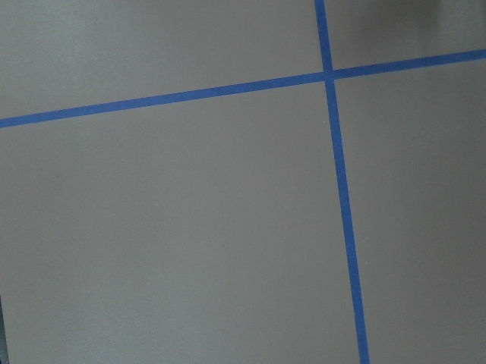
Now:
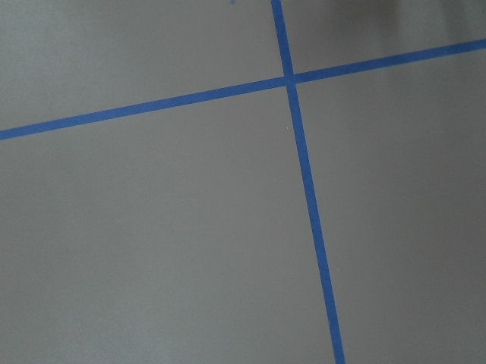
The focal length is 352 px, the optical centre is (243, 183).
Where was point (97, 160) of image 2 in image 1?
[138, 144]
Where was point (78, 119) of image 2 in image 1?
[122, 104]
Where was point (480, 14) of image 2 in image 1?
out of view
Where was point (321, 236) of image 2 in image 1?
[351, 230]
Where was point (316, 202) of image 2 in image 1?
[348, 196]
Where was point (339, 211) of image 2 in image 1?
[371, 205]
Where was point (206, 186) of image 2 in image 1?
[242, 174]
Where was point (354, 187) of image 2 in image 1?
[386, 183]
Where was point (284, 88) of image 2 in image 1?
[322, 83]
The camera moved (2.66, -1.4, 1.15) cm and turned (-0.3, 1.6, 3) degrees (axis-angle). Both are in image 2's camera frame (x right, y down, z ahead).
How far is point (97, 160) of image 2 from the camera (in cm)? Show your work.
Same point in image 1: (138, 144)
Lens distortion: small
Without the rotation = (138, 144) rotated by (0.3, -1.6, -3) degrees = (125, 148)
Shift in x = 125 - 97 = 28 px
Pixels from centre = 125 - 243 = -118 px
Depth = (focal length * move right - pixels from centre * move ahead) / shift = (352 * 2.66 - (-118) * 1.15) / 28 = (936.32 - (-135.7)) / 28 = 1072.02 / 28 = 38.3 cm
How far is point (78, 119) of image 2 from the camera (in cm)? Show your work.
Same point in image 1: (122, 104)
Lens distortion: small
Without the rotation = (122, 104) rotated by (0.3, -1.6, -3) degrees = (107, 108)
Shift in x = 107 - 78 = 29 px
Pixels from centre = 107 - 243 = -136 px
Depth = (focal length * move right - pixels from centre * move ahead) / shift = (352 * 2.66 - (-136) * 1.15) / 29 = (936.32 - (-156.4)) / 29 = 1092.72 / 29 = 37.7 cm
